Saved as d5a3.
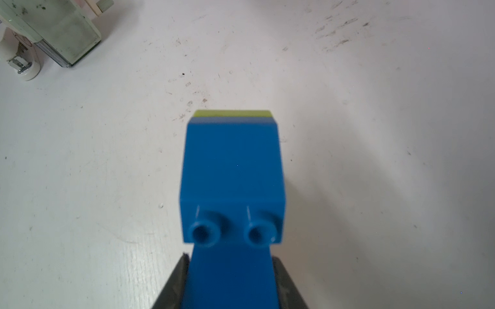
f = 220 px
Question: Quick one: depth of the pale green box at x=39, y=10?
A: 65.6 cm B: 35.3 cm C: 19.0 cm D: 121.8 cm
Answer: C

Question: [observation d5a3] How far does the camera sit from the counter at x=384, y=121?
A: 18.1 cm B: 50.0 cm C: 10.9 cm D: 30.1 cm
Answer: A

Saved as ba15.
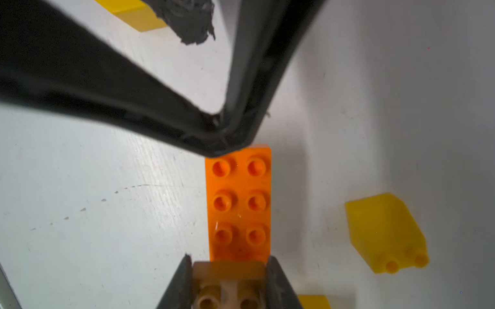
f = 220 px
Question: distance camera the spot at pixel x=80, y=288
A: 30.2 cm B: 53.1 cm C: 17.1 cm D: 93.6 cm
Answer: C

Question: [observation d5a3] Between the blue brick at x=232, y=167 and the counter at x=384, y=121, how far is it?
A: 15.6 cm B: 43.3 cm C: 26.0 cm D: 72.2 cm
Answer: A

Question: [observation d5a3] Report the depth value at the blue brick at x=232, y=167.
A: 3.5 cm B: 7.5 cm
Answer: B

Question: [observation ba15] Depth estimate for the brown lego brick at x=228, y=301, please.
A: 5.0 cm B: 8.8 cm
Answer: B

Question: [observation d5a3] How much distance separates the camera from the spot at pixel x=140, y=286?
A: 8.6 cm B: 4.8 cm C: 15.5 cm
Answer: C

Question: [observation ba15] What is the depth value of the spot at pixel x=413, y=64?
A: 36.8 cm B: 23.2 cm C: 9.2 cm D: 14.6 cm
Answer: D

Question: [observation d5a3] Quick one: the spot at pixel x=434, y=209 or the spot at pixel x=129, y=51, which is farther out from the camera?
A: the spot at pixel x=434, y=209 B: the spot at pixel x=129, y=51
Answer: B

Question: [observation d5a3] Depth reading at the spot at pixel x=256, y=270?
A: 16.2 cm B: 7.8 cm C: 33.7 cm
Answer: B

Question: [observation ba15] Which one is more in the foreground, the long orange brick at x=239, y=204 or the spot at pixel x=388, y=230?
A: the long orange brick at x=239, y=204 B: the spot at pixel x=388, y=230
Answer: A

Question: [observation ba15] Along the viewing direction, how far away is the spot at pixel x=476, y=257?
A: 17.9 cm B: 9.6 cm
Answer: A

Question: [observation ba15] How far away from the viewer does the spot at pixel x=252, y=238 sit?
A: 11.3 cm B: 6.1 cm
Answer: A

